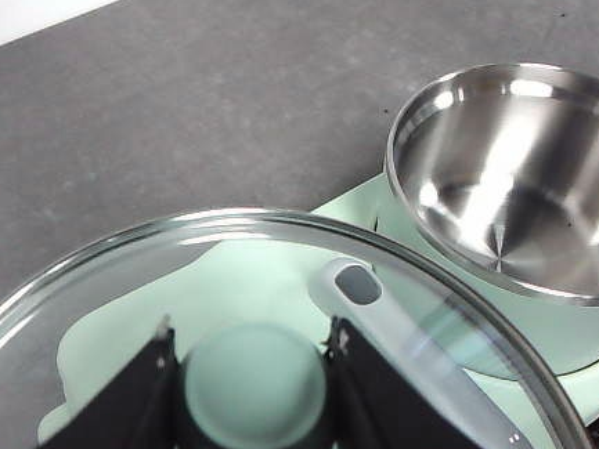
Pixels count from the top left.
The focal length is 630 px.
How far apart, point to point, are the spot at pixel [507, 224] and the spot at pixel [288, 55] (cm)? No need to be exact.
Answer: Around 28 cm.
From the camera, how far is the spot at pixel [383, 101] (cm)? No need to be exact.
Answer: 56 cm, roughly.
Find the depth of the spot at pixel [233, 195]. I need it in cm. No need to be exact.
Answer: About 49 cm.
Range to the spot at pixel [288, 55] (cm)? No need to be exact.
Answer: 59 cm.
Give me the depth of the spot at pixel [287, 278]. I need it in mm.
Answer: The camera is 192 mm from the spot at pixel [287, 278].
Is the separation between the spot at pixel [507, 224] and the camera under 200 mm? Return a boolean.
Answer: False
